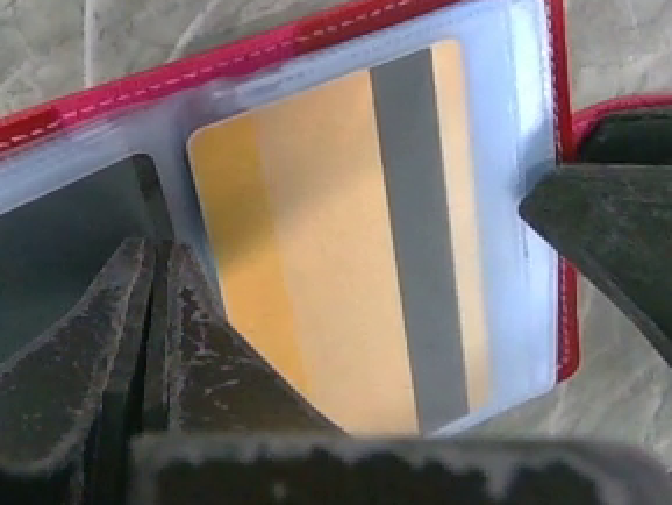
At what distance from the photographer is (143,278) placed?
0.395 feet

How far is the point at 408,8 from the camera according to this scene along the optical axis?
16.6 centimetres

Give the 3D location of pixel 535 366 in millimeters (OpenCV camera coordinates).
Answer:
(42, 24, 207)

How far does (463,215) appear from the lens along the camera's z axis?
0.575 ft

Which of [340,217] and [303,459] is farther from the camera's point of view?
[340,217]

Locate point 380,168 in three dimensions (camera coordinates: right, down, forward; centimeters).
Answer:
(0.7, -1.5, 16.4)

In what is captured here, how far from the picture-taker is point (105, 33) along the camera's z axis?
0.461 feet

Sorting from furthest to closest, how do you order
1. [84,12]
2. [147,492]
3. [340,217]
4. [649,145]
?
[649,145] > [340,217] > [84,12] > [147,492]

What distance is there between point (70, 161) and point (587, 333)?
144 millimetres

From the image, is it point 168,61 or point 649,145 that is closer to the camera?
point 168,61

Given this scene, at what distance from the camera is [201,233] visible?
0.502 ft

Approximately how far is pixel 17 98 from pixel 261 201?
44 millimetres

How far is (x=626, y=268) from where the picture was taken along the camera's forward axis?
175 millimetres

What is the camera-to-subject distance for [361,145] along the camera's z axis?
0.161 metres

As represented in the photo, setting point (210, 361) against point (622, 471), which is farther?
point (210, 361)

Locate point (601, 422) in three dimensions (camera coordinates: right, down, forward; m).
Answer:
(0.067, 0.043, 0.254)

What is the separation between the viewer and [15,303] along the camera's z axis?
0.456 feet

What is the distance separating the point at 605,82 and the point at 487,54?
0.047 meters

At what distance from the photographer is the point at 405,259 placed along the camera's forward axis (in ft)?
0.572

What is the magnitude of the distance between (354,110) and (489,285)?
5.1 cm

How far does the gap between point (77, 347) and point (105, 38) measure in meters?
0.064

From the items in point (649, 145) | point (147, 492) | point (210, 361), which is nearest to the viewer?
point (147, 492)

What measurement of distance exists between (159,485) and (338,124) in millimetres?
128
